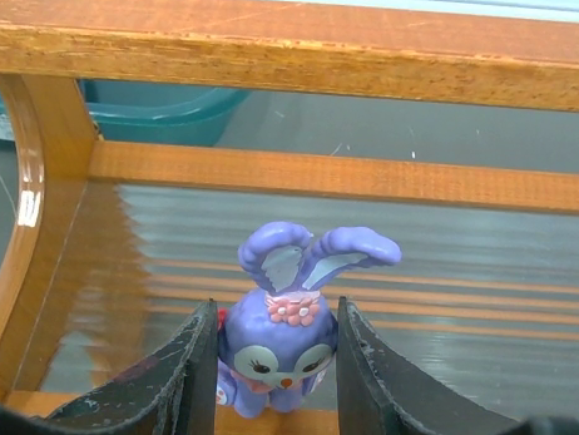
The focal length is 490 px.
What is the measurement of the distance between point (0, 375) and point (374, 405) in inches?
6.15

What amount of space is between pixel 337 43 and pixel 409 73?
0.01 meters

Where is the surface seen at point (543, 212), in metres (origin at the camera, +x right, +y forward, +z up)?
(0.126, 0.242, 0.002)

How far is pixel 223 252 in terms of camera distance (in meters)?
0.22

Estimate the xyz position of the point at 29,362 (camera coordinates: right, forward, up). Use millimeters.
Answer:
(-102, 189, -57)

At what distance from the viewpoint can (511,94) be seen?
0.08 meters

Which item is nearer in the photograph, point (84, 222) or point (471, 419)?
point (471, 419)

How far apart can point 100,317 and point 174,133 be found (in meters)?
0.22

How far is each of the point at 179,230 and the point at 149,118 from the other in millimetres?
167

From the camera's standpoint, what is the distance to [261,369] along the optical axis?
0.13 m

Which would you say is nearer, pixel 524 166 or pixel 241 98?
pixel 241 98

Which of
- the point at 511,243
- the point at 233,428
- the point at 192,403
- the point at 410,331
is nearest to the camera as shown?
the point at 192,403

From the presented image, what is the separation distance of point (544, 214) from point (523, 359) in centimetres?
7.7

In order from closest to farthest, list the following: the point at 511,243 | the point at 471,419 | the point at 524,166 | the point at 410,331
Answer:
the point at 471,419
the point at 410,331
the point at 511,243
the point at 524,166

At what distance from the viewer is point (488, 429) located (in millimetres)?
60

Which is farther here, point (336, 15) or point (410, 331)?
point (410, 331)

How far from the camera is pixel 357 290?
222 millimetres

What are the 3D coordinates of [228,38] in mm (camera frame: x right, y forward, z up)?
(-10, 81, 29)

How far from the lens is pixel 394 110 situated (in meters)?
0.50

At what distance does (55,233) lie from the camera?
0.696 feet

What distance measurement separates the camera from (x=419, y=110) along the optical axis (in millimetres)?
505

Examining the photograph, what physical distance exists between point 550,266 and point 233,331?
6.62 inches

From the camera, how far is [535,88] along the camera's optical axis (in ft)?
0.27
